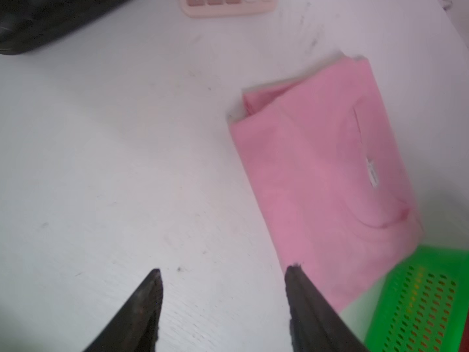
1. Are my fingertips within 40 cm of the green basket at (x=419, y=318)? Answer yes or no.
Yes.
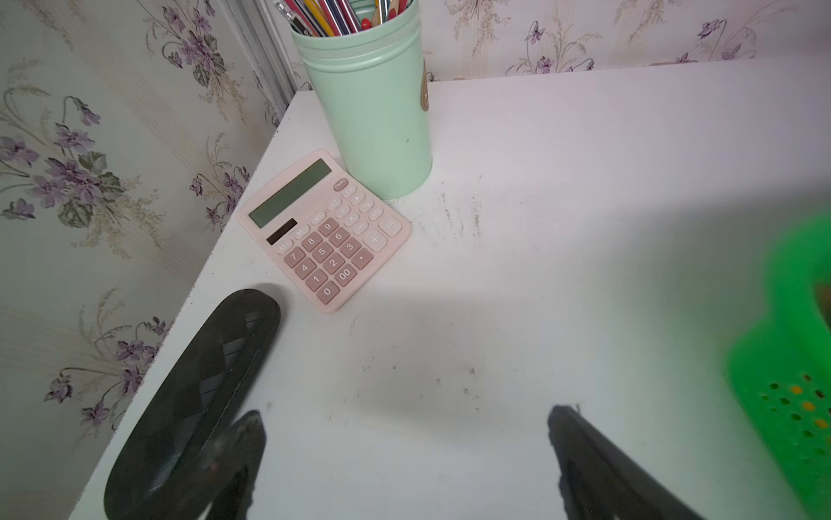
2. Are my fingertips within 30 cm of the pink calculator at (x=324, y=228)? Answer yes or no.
Yes.
